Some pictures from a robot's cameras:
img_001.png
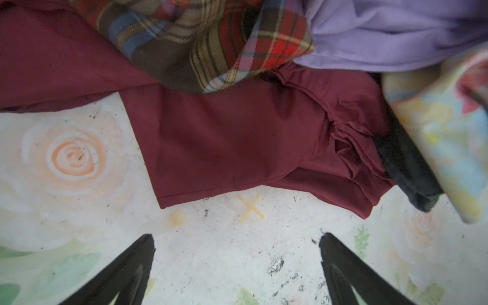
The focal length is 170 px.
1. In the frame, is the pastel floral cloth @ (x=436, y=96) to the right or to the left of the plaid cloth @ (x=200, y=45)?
right
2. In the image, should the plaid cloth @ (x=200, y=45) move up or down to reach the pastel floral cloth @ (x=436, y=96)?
down
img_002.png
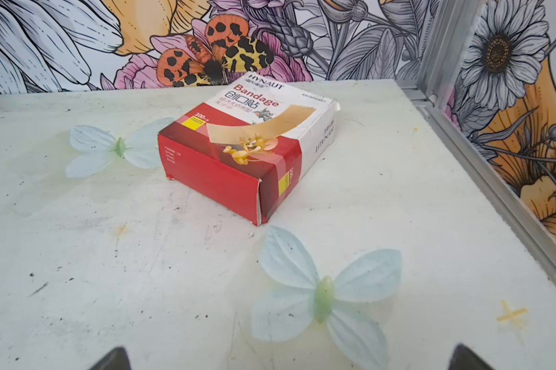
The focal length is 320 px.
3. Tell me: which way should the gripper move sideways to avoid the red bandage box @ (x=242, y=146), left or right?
right
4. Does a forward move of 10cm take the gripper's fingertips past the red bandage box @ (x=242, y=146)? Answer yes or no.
No
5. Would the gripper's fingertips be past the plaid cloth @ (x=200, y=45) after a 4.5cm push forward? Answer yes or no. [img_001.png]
No
